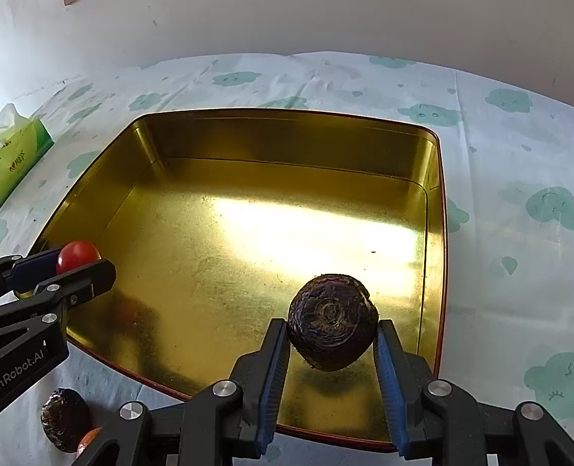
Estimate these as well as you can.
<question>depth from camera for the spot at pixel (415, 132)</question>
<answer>Looks like 7.0 in.</answer>
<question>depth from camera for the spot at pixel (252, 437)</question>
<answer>Looks like 2.5 in.</answer>
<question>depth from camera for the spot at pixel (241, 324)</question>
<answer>Looks like 6.5 in.</answer>
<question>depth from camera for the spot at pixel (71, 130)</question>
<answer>Looks like 15.0 in.</answer>
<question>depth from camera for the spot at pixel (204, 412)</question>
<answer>Looks like 2.7 in.</answer>
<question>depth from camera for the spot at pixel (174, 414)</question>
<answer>Looks like 2.8 in.</answer>
